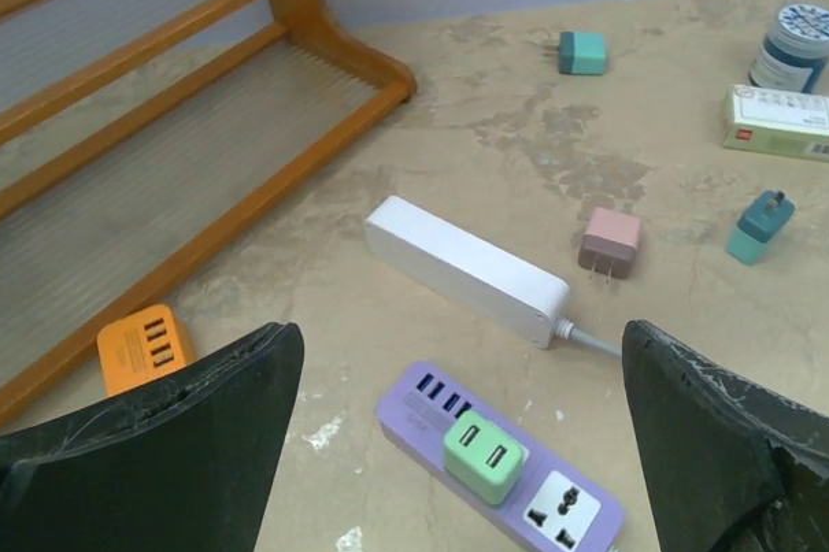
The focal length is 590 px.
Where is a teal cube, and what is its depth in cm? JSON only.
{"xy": [581, 54], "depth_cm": 59.0}
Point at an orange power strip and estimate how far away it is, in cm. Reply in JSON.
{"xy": [145, 345], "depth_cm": 38.9}
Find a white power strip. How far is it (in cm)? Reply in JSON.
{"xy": [463, 269], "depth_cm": 40.6}
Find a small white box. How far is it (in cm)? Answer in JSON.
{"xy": [794, 125], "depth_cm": 51.7}
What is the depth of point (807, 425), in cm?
8.2
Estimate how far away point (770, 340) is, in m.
0.43
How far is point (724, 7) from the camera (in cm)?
68.8
